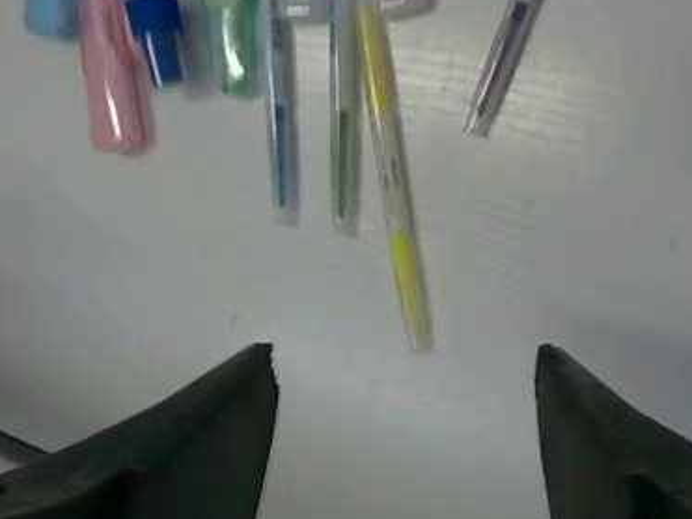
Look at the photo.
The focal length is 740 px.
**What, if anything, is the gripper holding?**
The gripper is open and isn't holding anything.

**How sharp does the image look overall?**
The image is somewhat blurry and low in detail.

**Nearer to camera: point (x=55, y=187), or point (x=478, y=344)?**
Point (x=478, y=344).

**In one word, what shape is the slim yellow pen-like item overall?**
Cylindrical

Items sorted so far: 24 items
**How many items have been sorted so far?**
24 items

